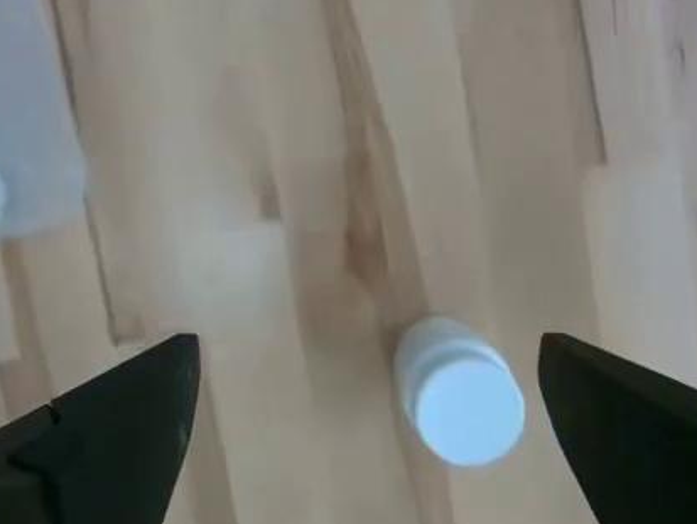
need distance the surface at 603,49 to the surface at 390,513 22.4 cm
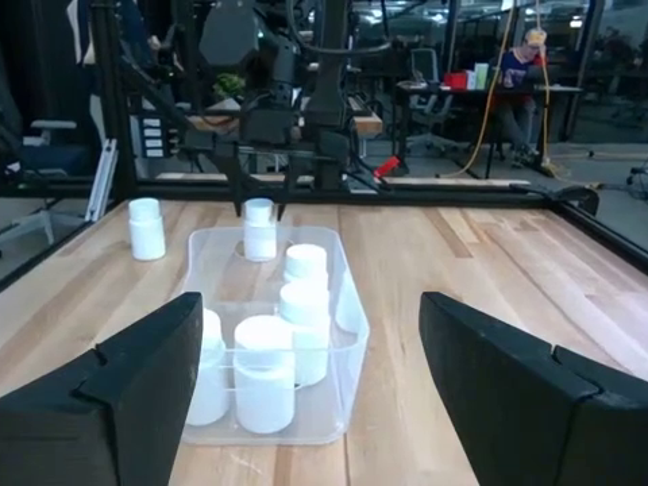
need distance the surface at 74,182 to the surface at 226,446 65.5 cm
